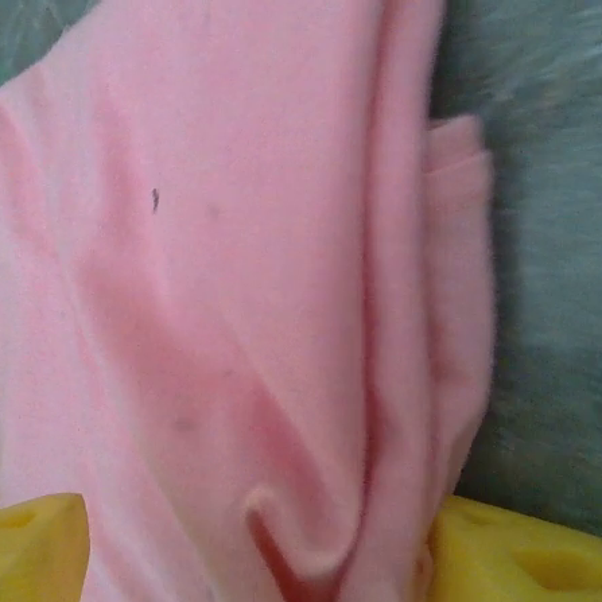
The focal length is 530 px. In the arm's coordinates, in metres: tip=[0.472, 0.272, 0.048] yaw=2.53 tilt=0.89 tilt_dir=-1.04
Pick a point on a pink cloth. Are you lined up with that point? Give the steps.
Pink cloth: at (226, 232)
Going straight down, the gripper lands at: (255, 513)
Offset right in the picture ~ -0.013 m
Offset up in the picture ~ 0.051 m
Picture right, in the arm's axes = (cos(yaw), sin(yaw)) = (cos(2.53), sin(2.53)) = (-0.819, 0.574)
Picture up, in the arm's axes = (-sin(yaw), cos(yaw)) = (-0.574, -0.819)
Move = offset right * picture right + offset up * picture up = -0.013 * (-0.819, 0.574) + 0.051 * (-0.574, -0.819) = (-0.019, -0.049) m
New position = tip + move = (0.472, 0.272) + (-0.019, -0.049) = (0.453, 0.223) m
Length of the move = sqrt((-0.019)**2 + (-0.049)**2) = 0.053 m
Lined up (within 0.02 m)? 0.053 >= 0.02, so no
